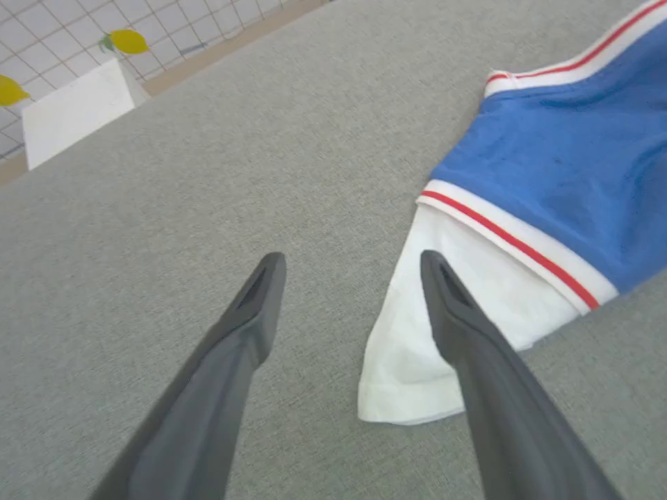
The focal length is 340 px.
**Question:** Please tell me the depth of the surface at (638, 476) as seen from the camera. Report lengths in millimeters.
**Answer:** 156 millimeters

**Question:** Depth comparison between the surface at (300, 230) and the sleeve @ (410, 347): which is farther?
**Answer:** the surface at (300, 230)

**Question:** Measure the surface at (235, 18) to the sleeve @ (410, 347), straight line. Report lengths in millimeters.
**Answer:** 818 millimeters

**Question:** Between the surface at (39, 127) and the surface at (90, 216), what's closest to the camera?
**Answer:** the surface at (90, 216)

**Question:** Please tell me the depth of the surface at (163, 335) as seen from the camera. Report lengths in millimeters.
**Answer:** 208 millimeters

